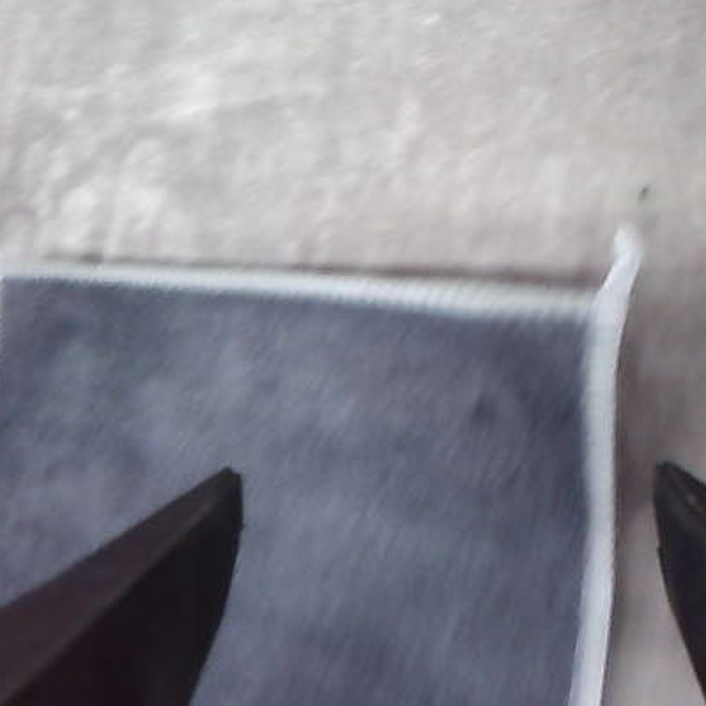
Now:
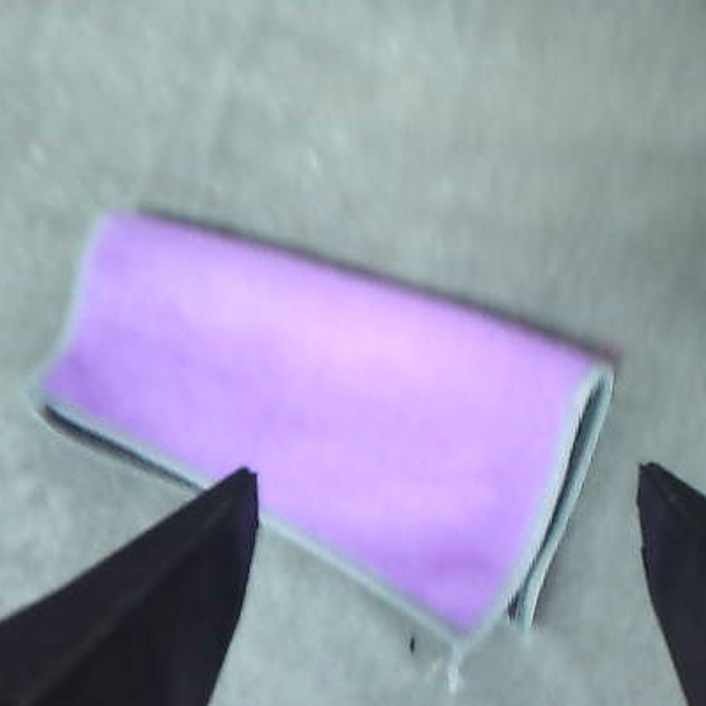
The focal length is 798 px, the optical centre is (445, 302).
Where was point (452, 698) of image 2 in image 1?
out of view
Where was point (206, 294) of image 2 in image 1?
out of view
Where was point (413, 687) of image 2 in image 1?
out of view
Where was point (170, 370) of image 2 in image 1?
out of view
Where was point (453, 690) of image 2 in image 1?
out of view
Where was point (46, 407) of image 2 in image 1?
out of view
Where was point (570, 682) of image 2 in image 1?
out of view
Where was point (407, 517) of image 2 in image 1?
out of view
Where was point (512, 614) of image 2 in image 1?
out of view
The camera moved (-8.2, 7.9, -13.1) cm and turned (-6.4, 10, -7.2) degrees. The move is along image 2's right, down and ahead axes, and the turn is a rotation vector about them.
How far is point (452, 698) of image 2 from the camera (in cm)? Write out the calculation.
In image 1: out of view, so can't triangulate
Depth ~ 29.9 cm
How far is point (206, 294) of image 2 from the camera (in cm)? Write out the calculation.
In image 1: out of view, so can't triangulate
Depth ~ 35.5 cm
